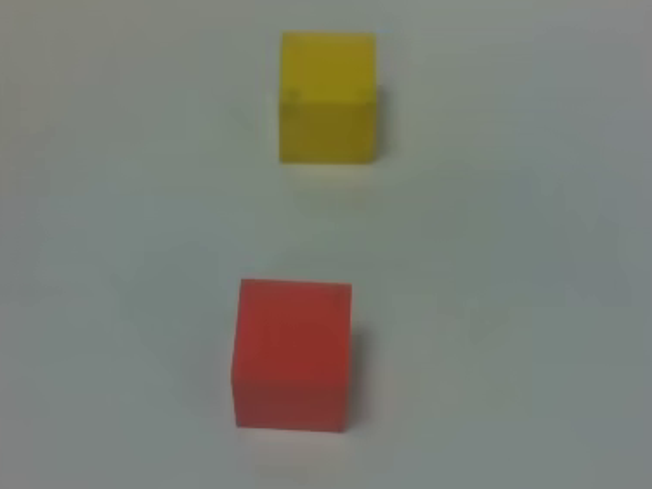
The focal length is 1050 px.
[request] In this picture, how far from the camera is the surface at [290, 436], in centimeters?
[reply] 38.5 centimeters from the camera.
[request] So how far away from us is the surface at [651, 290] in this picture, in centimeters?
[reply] The surface at [651, 290] sits about 42.9 centimeters away.
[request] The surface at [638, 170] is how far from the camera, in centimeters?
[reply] I'd say 46.8 centimeters.
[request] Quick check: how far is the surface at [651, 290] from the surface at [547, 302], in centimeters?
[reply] approx 4.3 centimeters
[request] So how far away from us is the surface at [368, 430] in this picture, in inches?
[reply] Roughly 15.2 inches.
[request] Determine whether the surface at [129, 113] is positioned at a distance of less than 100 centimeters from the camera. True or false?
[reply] True
